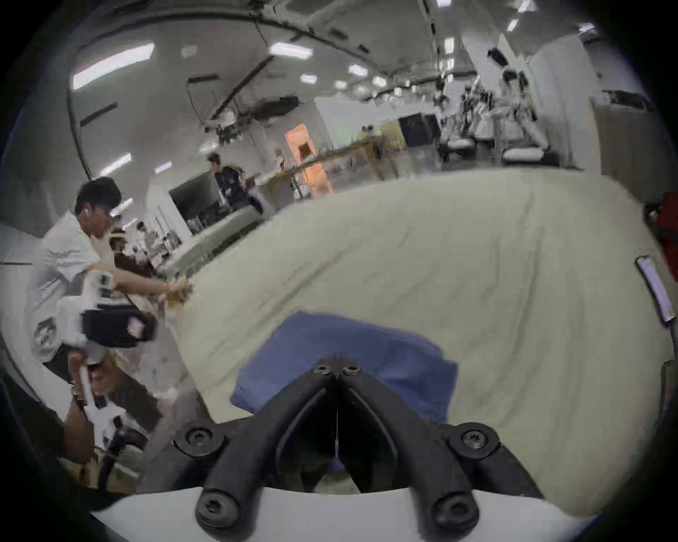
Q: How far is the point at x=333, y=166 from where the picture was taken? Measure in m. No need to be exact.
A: It's about 6.7 meters away.
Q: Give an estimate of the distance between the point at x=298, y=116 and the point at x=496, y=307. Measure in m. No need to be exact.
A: About 8.2 meters apart.
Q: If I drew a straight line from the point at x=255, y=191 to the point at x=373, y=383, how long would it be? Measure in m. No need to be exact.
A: I get 3.0 meters.
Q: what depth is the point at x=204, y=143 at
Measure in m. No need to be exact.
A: About 5.2 meters from the camera.
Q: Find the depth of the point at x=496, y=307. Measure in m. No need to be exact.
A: Roughly 0.2 meters.
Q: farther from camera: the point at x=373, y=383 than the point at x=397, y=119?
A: No.
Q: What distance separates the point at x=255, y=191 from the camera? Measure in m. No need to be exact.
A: That's 2.6 meters.
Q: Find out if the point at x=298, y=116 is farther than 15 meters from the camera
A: No.
